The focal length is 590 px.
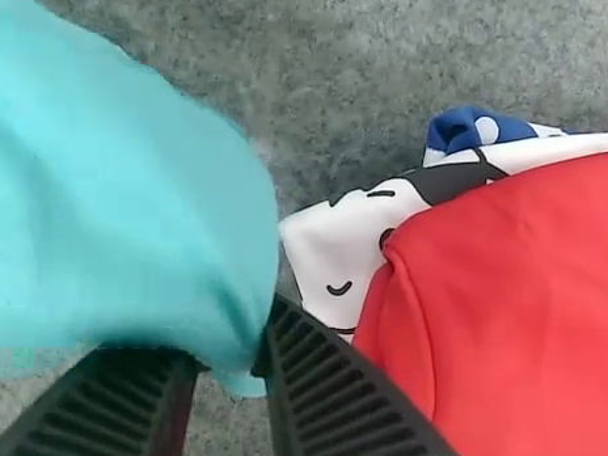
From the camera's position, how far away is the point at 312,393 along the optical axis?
100 millimetres

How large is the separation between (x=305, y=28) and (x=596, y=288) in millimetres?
143

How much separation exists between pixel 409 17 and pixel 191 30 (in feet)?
0.298

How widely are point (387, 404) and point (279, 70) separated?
16.9cm

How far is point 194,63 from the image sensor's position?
229 millimetres

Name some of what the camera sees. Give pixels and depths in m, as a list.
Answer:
- white printed shirt (355, 240): 0.205 m
- red shirt (526, 320): 0.180 m

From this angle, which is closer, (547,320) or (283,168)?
(547,320)

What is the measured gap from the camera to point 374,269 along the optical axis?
207 mm

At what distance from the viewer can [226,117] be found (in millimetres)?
235

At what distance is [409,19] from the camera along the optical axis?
247mm

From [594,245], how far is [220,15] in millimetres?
158

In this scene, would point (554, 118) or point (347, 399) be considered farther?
point (554, 118)

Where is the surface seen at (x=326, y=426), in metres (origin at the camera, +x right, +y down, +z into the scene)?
(0.004, 0.031, 0.094)

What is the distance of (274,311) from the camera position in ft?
0.418

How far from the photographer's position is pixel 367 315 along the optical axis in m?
0.180

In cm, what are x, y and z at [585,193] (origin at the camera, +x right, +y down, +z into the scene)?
(8.9, -1.1, 19.3)

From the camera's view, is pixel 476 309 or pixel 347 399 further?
pixel 476 309

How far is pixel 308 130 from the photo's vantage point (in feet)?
0.795
